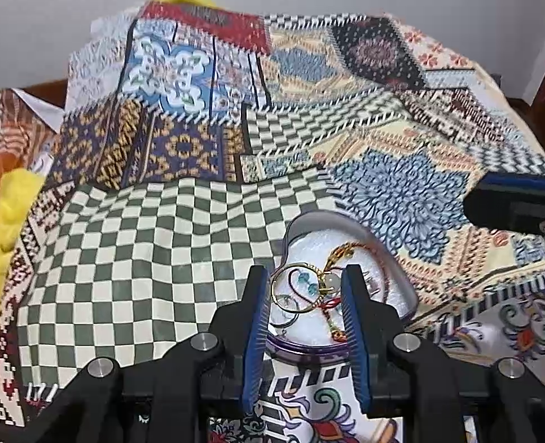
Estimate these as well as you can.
The distance separating the surface at <368, 442> and the surface at <365, 289> is roughly 123 mm.
The surface at <368, 442> sits 163 mm from the camera.
The camera is separated from the surface at <464, 45> by 1399 mm.
A string stretched from the surface at <416, 374> to the surface at <267, 380> would measure 147 mm.
The depth of the surface at <479, 12> exceeds that of the surface at <521, 354> by 1084 mm.
Looking at the surface at <365, 289> and the surface at <267, 380>, what sits nearer the lens is the surface at <365, 289>.
Looking through the camera, the surface at <416, 374> is about 68 mm away.
